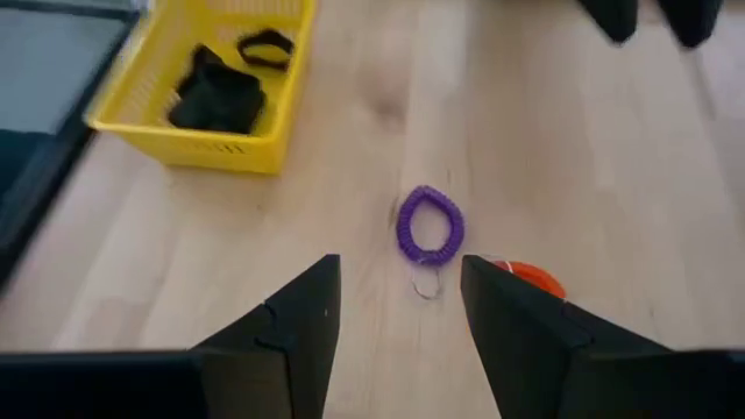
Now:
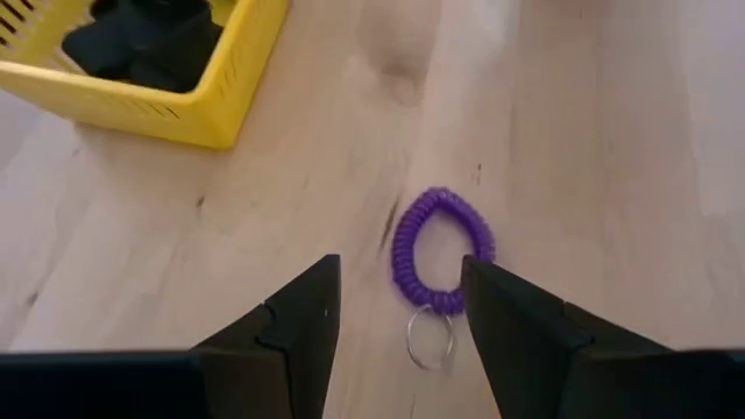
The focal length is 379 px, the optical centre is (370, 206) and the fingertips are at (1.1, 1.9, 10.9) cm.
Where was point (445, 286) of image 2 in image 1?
[433, 247]
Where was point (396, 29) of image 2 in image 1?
[383, 85]
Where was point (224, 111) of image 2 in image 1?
[280, 147]
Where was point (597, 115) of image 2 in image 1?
[526, 131]
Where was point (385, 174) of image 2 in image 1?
[386, 180]
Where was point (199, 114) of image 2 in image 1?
[267, 150]
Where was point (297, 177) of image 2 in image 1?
[325, 188]
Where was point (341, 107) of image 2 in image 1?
[350, 139]
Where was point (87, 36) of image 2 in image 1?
[181, 107]
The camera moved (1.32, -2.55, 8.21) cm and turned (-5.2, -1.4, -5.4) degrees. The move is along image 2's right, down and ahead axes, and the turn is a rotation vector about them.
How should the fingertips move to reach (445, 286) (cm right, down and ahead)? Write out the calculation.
Match in image 1: (433, 247)
Lens distortion: small
Corrected for the turn = (433, 247) rotated by (5.2, 1.4, 5.4) degrees = (440, 219)
Parallax in y = 219 − 286 = -67 px
Pixels from centre = 219 − 206 = 13 px
Depth = (focal length × move down − pixels from centre × move ahead) / parallax = (379 × (-2.55) − 13 × 8.21) / (-67) = (-966.45 − 106.73) / (-67) = -1073.18 / (-67) = 16.0 cm
Right of the camera = (x − centre x) × depth / focal length = (445 − 370) × 16.0 / 379 = 3.2 cm
Down from the camera = (y − centre y) × depth / focal length = (286 − 206) × 16.0 / 379 = 3.4 cm
Offset = (right, down, depth) − fingertips = (3.2, 3.4, 16.0) − (1.1, 1.9, 10.9) = (2.1, 1.5, 5.1) cm
Between the fingers? no
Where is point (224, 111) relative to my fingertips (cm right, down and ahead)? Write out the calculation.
Match in image 1: (280, 147)
Lens distortion: small
Corrected for the turn = (280, 147) rotated by (5.2, 1.4, 5.4) degrees = (296, 104)
Parallax in x = 296 − 224 = 72 px
Pixels from centre = 296 − 370 = -74 px
Depth = (focal length × move right − pixels from centre × move ahead) / parallax = (379 × 1.32 − (-74) × 8.21) / 72 = (500.28 − (-607.54)) / 72 = 1107.82 / 72 = 15.4 cm
Right of the camera = (x − centre x) × depth / focal length = (224 − 370) × 15.4 / 379 = -5.9 cm
Down from the camera = (y − centre y) × depth / focal length = (111 − 206) × 15.4 / 379 = -3.9 cm
Offset = (right, down, depth) − fingertips = (-5.9, -3.9, 15.4) − (1.1, 1.9, 10.9) = (-7.0, -5.8, 4.5) cm
Between the fingers? no
